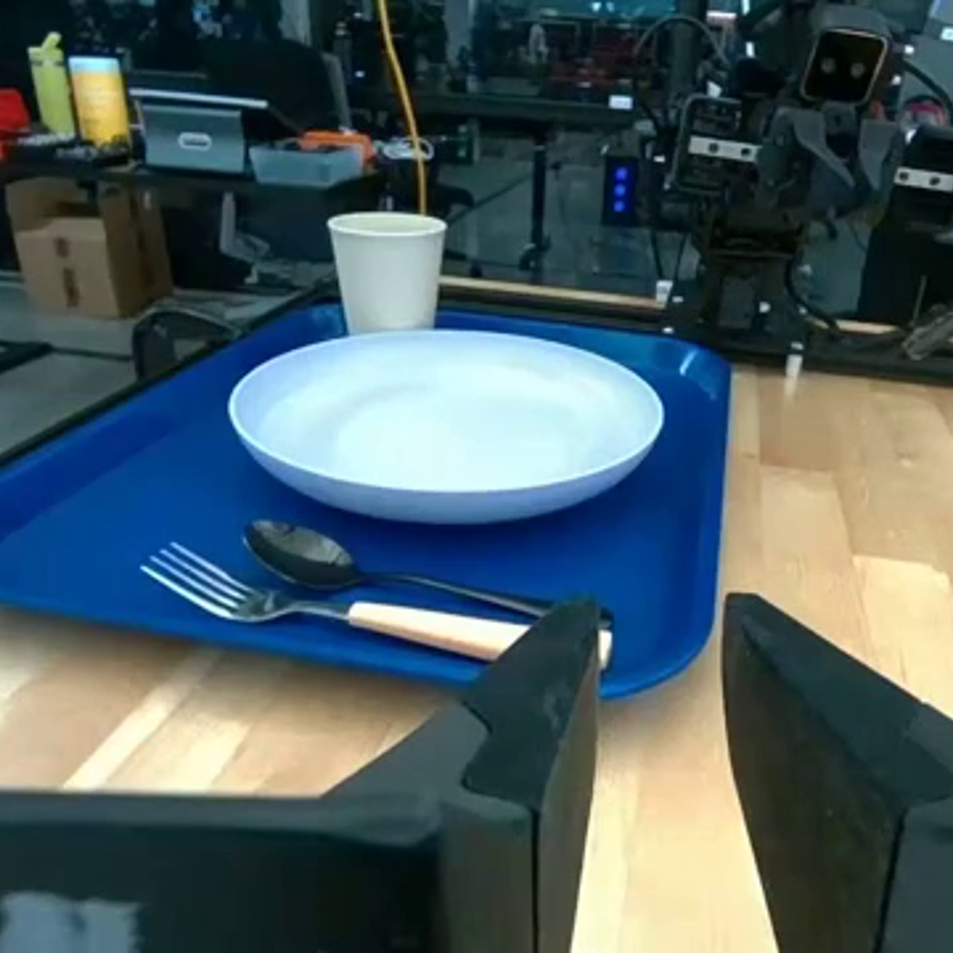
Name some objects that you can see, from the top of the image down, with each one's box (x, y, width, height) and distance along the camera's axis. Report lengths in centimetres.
1. yellow bottle: [29, 32, 48, 103], 216.6 cm
2. yellow bottle: [69, 56, 61, 90], 208.6 cm
3. cardboard box: [8, 180, 164, 138], 320.6 cm
4. white cup: [328, 212, 119, 122], 59.9 cm
5. white plate: [230, 331, 434, 193], 54.0 cm
6. black spoon: [244, 519, 309, 100], 37.7 cm
7. silver fork: [140, 543, 387, 116], 39.5 cm

